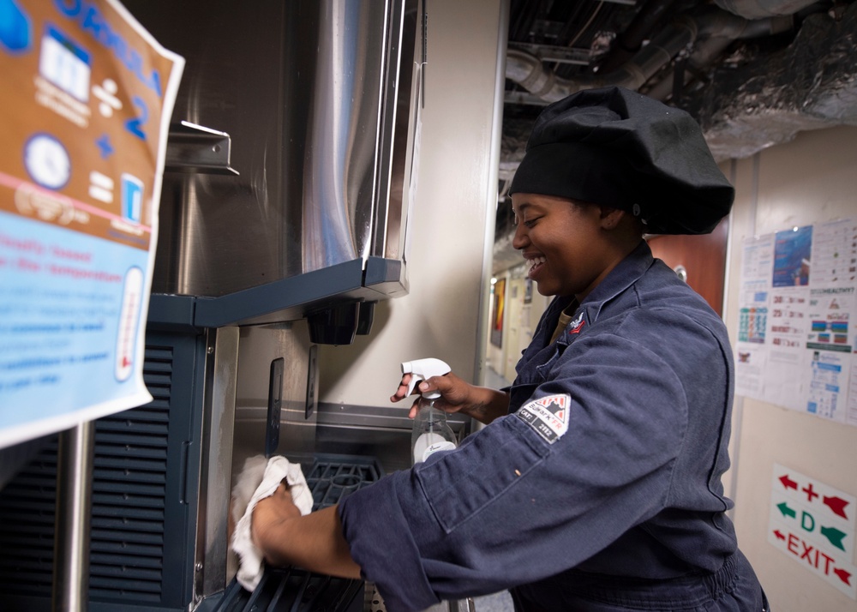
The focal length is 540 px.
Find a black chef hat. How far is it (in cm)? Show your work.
Location: (627, 161)
Edges: (533, 130), (734, 194)
Size in the image = sqrt((734 - 533)**2 + (194 - 130)**2) = 211 px
True size ~ 33.3 cm
Distance = focal length * true size / size in the image = 540 * 33.3 / 211 = 85.2 cm
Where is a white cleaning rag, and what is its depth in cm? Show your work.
Location: (247, 500)
Edges: (238, 582), (279, 457)
Size in the image = sqrt((279 - 238)**2 + (582 - 457)**2) = 132 px
True size ~ 19.0 cm
Distance = focal length * true size / size in the image = 540 * 19.0 / 132 = 77.7 cm
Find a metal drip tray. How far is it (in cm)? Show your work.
Location: (301, 581)
Edges: (280, 610), (359, 456)
Size in the image = sqrt((359 - 280)**2 + (610 - 456)**2) = 173 px
True size ~ 24.9 cm
Distance = focal length * true size / size in the image = 540 * 24.9 / 173 = 77.7 cm
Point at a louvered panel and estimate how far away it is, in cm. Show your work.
Location: (133, 493)
Edges: (117, 598), (151, 346)
Size in the image = sqrt((151 - 117)**2 + (598 - 346)**2) = 254 px
True size ~ 32.0 cm
Distance = focal length * true size / size in the image = 540 * 32.0 / 254 = 68.0 cm
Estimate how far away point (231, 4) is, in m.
0.68
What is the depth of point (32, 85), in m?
0.35
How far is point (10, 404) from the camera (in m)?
0.34
